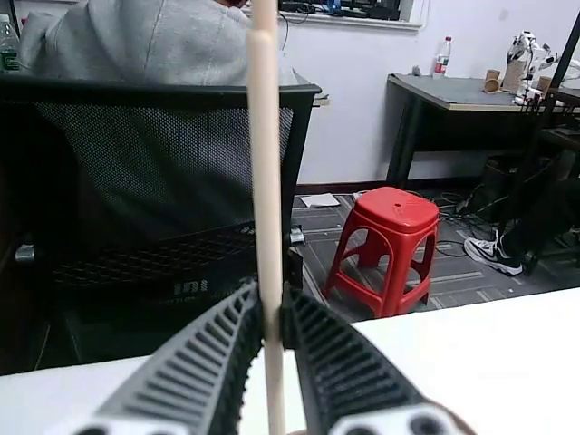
Of the red stool located at (390, 213) and point (351, 64), nearest the camera position is the red stool located at (390, 213).
Comparing how far point (572, 185) and point (305, 38) are from the camera, the nearer is point (572, 185).
